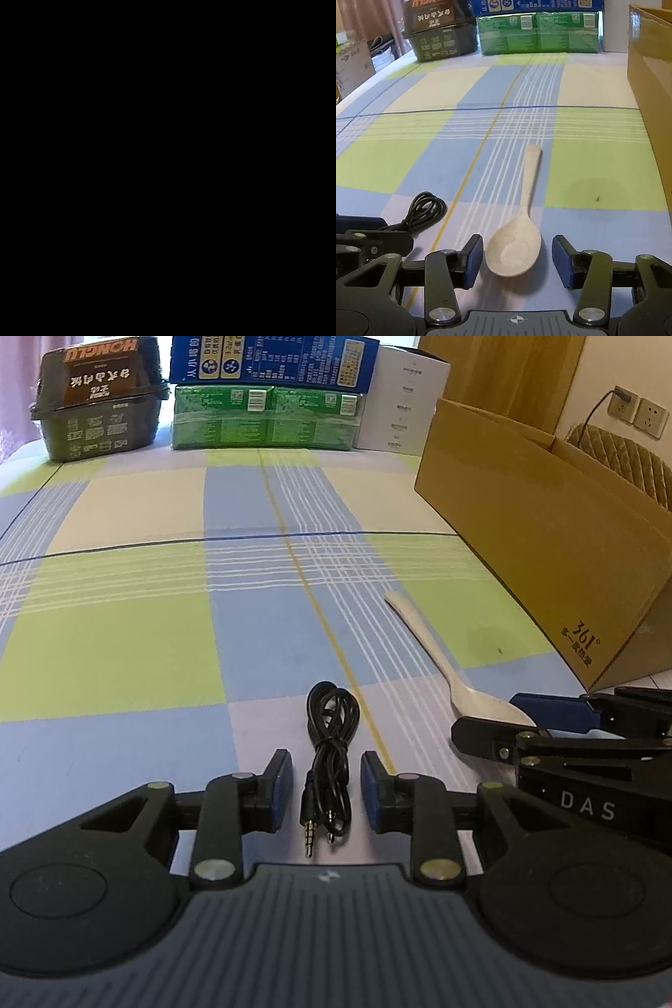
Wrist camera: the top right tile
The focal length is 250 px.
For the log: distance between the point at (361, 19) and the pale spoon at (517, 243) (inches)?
roughly 81.4 inches
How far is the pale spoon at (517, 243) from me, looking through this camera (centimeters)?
roughly 14.7 centimeters
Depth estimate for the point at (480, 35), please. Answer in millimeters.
roughly 516 millimeters
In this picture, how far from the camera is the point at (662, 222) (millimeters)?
roughly 166 millimeters
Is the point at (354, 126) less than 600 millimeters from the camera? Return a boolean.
true
